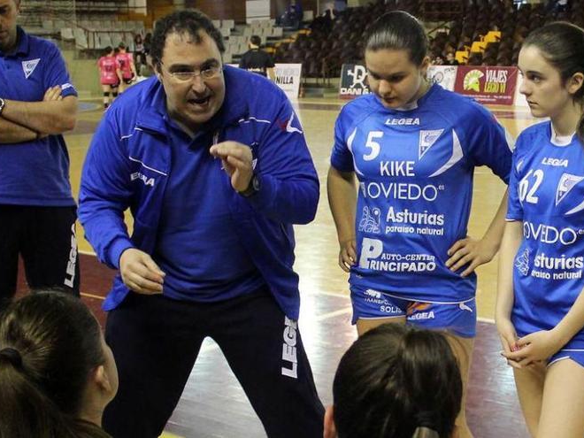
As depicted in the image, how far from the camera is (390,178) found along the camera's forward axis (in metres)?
3.55

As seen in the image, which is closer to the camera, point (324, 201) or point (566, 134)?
point (566, 134)

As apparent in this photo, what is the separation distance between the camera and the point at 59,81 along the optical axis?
13.9 ft

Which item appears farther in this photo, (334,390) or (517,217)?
(517,217)

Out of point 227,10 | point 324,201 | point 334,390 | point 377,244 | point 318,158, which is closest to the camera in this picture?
point 334,390

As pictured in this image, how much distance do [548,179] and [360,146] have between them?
0.79m

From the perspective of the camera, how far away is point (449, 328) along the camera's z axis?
139 inches

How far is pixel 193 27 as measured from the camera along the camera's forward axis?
10.2 feet

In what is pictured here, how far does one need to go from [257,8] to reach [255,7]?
0.13m

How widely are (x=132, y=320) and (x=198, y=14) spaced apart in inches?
41.6

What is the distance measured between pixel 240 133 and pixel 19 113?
3.89 ft

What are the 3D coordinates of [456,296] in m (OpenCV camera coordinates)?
(0.60, 0.28, 3.59)

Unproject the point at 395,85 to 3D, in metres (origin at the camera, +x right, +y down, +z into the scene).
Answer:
(0.36, -0.47, 3.44)

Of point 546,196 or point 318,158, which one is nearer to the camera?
point 546,196

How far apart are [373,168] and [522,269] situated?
2.27ft

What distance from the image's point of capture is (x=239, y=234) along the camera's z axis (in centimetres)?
329

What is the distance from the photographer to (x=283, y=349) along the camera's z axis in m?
3.31

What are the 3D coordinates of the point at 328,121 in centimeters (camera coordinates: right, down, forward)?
(74, -196, 1986)

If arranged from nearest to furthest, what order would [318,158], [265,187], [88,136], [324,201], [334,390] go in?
[334,390], [265,187], [324,201], [318,158], [88,136]

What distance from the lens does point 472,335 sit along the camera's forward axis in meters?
3.67

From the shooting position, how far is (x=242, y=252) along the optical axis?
3.34 metres

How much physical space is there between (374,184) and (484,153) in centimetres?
41

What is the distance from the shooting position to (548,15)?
27.2 m
